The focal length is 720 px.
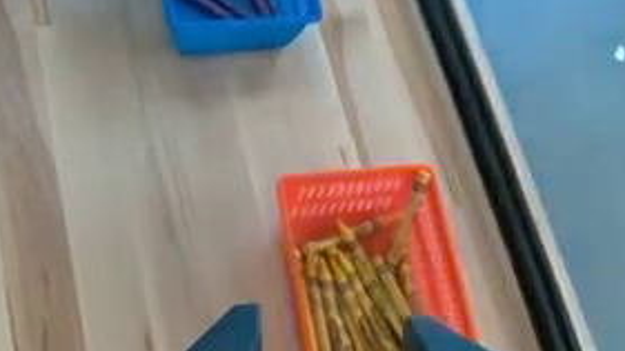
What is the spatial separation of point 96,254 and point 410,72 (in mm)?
295

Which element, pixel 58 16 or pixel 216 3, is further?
pixel 216 3

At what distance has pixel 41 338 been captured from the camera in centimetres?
45.1

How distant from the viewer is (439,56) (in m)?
0.621

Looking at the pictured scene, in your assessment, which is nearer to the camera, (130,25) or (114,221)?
(114,221)

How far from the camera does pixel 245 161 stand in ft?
1.767

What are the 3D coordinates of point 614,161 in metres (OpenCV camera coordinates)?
(0.722, -0.032, 1.762)

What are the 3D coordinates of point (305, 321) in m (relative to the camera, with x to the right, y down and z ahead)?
(-0.005, 0.095, 0.464)

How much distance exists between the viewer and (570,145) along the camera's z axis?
1745 millimetres

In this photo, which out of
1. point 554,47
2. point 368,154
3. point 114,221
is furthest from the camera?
point 554,47

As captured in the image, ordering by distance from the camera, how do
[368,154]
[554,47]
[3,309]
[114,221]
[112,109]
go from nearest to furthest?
[3,309] < [114,221] < [112,109] < [368,154] < [554,47]

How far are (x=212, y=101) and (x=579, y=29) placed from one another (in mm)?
1588

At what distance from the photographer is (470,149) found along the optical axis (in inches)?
23.30

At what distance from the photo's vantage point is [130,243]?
19.34 inches

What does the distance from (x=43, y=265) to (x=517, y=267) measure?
34.7 cm

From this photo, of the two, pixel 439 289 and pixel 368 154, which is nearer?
pixel 439 289

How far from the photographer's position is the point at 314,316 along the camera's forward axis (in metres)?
0.492

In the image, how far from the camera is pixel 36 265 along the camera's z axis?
470 mm

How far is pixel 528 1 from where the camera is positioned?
1.906m

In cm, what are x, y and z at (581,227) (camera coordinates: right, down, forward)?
(60.9, 12.1, 165.8)

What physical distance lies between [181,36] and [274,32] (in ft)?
0.232

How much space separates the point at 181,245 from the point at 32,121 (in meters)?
0.140

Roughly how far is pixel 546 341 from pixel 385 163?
0.178 meters
